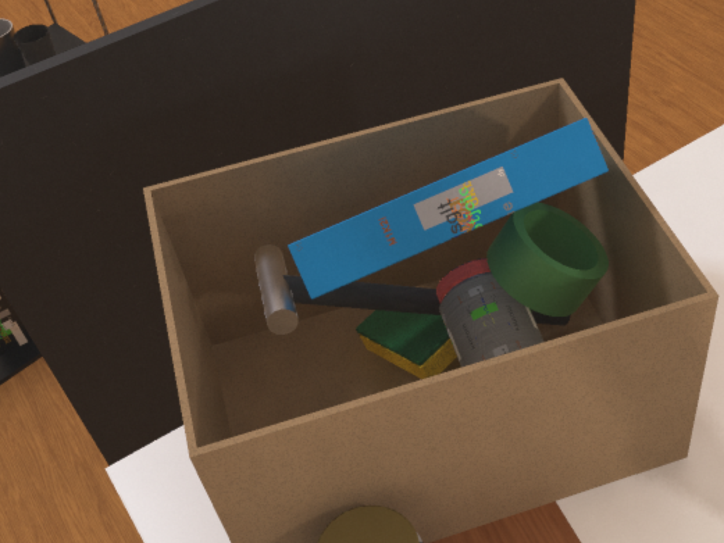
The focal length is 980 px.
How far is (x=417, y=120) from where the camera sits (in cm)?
90.3

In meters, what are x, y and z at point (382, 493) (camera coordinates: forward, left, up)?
(0.773, -0.016, -0.176)

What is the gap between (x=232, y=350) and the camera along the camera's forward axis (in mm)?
1029

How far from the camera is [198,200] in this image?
904mm

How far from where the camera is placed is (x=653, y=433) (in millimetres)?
822

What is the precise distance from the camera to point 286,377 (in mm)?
994

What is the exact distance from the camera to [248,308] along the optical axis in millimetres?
1014

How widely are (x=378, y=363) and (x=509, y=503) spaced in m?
0.22

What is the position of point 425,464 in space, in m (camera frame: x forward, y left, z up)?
(0.761, -0.050, -0.151)

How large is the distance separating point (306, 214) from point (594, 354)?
34.2 centimetres

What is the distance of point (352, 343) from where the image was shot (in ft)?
3.32

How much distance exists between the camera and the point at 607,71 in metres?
1.57

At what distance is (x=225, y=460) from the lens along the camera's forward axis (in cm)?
69.0

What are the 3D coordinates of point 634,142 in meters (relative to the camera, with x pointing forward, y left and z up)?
(2.579, -0.728, 0.346)
